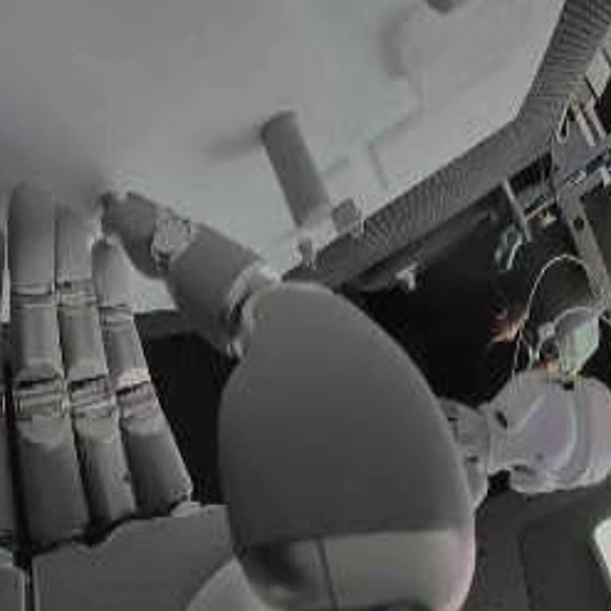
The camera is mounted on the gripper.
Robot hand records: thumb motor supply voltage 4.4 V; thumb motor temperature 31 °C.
- the depth at the spot at pixel (139, 35), in inches? Just the number.
= 2.9
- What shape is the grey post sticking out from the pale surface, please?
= It is a cylinder.
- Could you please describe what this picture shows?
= A close, mostly grey view shows a jointed robotic hand against a pale surface with a cylinder on it, with dark machinery and some wiring off to the right.
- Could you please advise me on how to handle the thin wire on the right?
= Gently, without pulling or snagging it.
- the depth at the point at (298, 171), in inches? Just the number.
= 5.0
- The spot at pixel (75, 13) closer than the spot at pixel (110, 107)?
= Yes.
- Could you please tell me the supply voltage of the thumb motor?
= 4.4 V
- Could you check if the spot at pixel (350, 40) is closer to the camera than 3 in?
= No.
